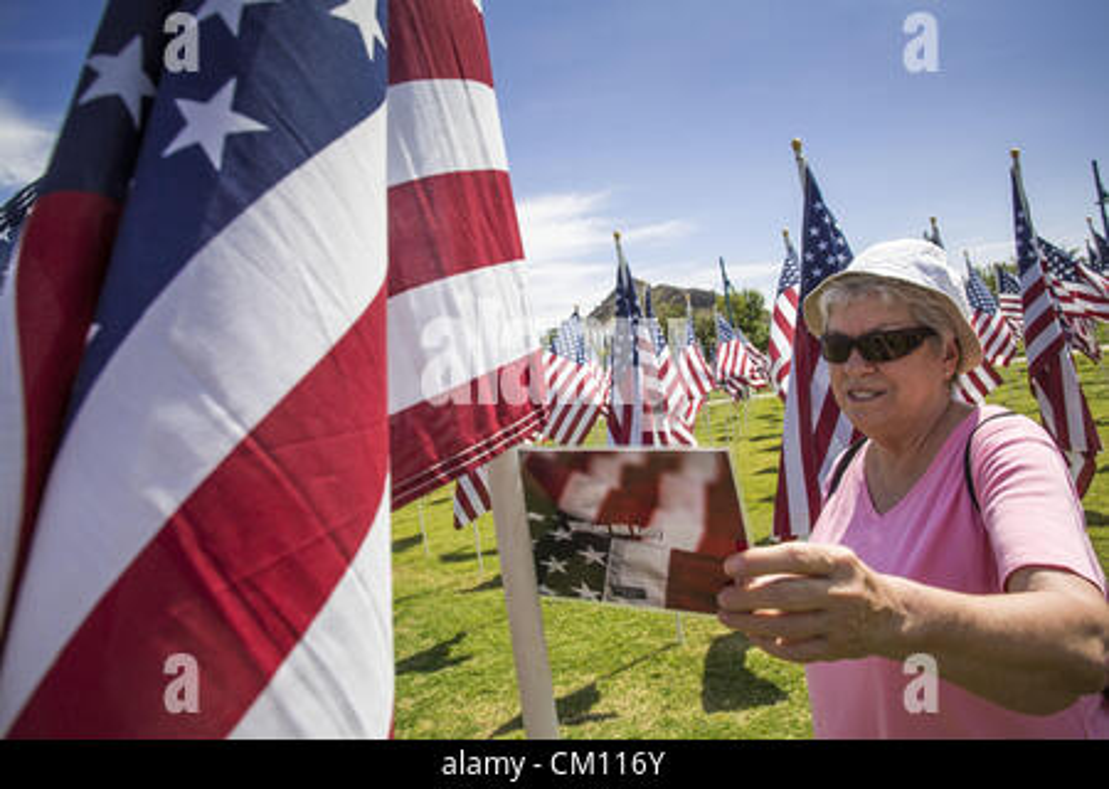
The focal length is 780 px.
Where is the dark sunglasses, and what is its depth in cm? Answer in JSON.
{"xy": [876, 343], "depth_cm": 108.1}
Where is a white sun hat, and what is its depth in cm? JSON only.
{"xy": [913, 274], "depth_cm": 104.4}
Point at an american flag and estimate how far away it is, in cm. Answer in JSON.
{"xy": [809, 383], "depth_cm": 260.2}
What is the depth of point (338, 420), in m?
0.736
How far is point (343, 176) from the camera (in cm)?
78.3
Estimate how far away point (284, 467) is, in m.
0.705
